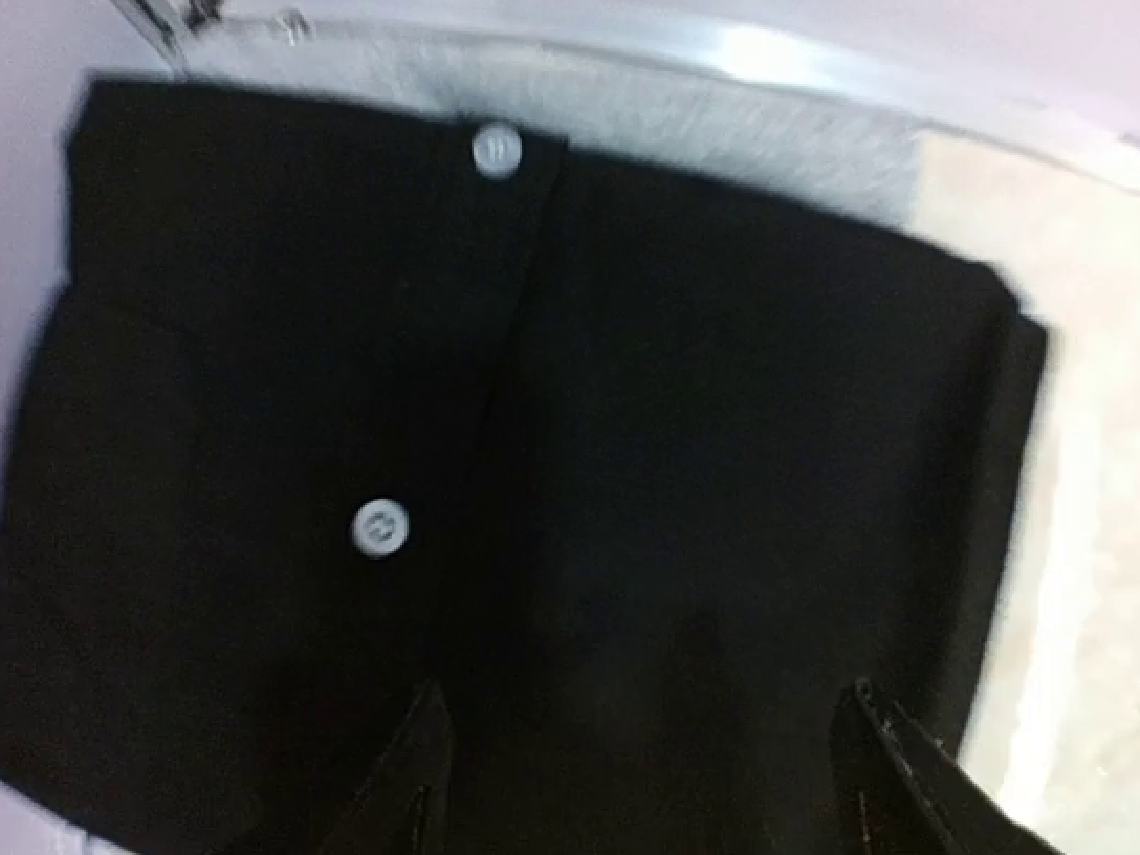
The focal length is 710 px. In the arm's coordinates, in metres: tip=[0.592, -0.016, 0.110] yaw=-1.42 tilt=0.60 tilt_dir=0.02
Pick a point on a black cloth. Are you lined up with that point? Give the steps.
Black cloth: at (692, 426)
Spot straight below the gripper: (618, 636)
Error right in the image ≈ 0.016 m
Error up in the image ≈ 0.046 m
Image right, in the arm's axes = (cos(yaw), sin(yaw)) = (cos(-1.42), sin(-1.42)) = (0.150, -0.989)
Image up, in the arm's axes = (-sin(yaw), cos(yaw)) = (0.989, 0.150)
Move = error right * image right + error up * image up = 0.016 * (0.150, -0.989) + 0.046 * (0.989, 0.150) = (0.048, -0.009) m
Goal = tip + move = (0.592, -0.016) + (0.048, -0.009) = (0.640, -0.025) m
Length of the move = sqrt(0.048^2 + (-0.009)^2) = 0.049 m
Lined up (within 0.02 m)? 0.049 >= 0.02, so no
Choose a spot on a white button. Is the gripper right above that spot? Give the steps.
White button: at (380, 531)
Spot straight below the gripper: (618, 636)
Error right in the image ≈ -0.051 m
Error up in the image ≈ 0.022 m
Image right, in the arm's axes = (cos(yaw), sin(yaw)) = (cos(-1.42), sin(-1.42)) = (0.150, -0.989)
Image up, in the arm's axes = (-sin(yaw), cos(yaw)) = (0.989, 0.150)
Move = error right * image right + error up * image up = -0.051 * (0.150, -0.989) + 0.022 * (0.989, 0.150) = (0.014, 0.054) m
Goal = tip + move = (0.592, -0.016) + (0.014, 0.054) = (0.606, 0.038) m
Length of the move = sqrt(0.014^2 + 0.054^2) = 0.056 m
Lined up (within 0.02 m)? 0.056 >= 0.02, so no
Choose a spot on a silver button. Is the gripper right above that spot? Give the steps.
Silver button: at (497, 145)
Spot straight below the gripper: (618, 636)
Error right in the image ≈ -0.029 m
Error up in the image ≈ 0.113 m
Image right, in the arm's axes = (cos(yaw), sin(yaw)) = (cos(-1.42), sin(-1.42)) = (0.150, -0.989)
Image up, in the arm's axes = (-sin(yaw), cos(yaw)) = (0.989, 0.150)
Move = error right * image right + error up * image up = -0.029 * (0.150, -0.989) + 0.113 * (0.989, 0.150) = (0.107, 0.046) m
Goal = tip + move = (0.592, -0.016) + (0.107, 0.046) = (0.699, 0.030) m
Length of the move = sqrt(0.107^2 + 0.046^2) = 0.116 m
Lined up (within 0.02 m)? 0.116 >= 0.02, so no
